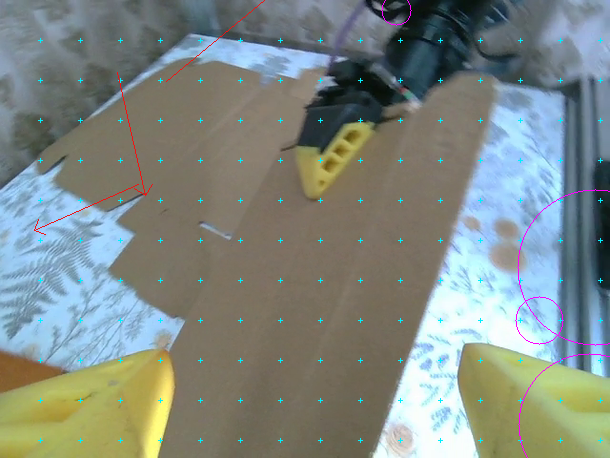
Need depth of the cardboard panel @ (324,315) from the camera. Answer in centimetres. 19.3 cm.
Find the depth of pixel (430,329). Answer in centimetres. 35.8 cm.
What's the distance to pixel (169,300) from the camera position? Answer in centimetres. 39.1 cm.
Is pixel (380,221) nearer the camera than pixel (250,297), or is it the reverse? Pixel (380,221).
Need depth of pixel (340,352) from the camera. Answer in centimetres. 17.4 cm.
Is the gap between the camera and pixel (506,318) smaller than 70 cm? Yes.
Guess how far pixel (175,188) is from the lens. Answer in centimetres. 49.3 cm.
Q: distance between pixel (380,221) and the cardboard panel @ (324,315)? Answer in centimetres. 5.7 cm.
